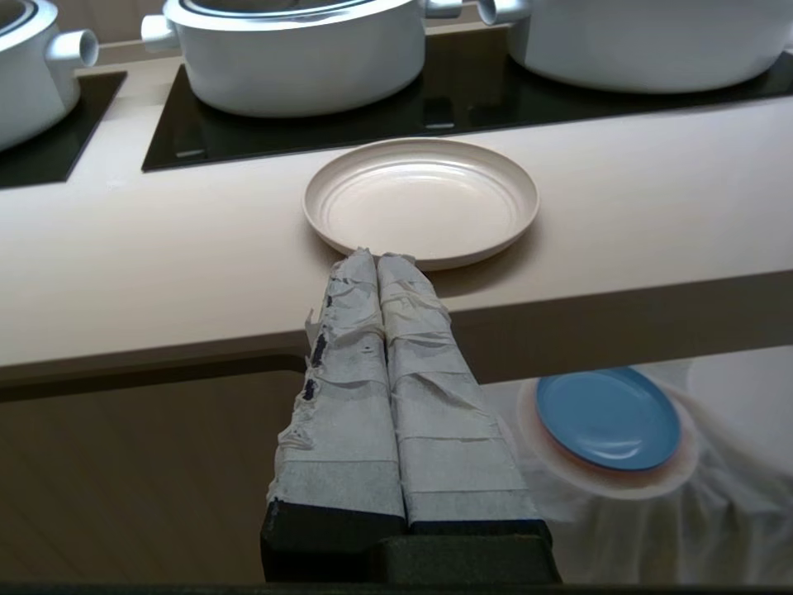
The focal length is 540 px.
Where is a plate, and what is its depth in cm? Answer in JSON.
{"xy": [607, 411], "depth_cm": 79.6}
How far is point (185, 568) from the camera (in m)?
0.600
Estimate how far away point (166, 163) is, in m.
0.597
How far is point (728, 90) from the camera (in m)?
0.628
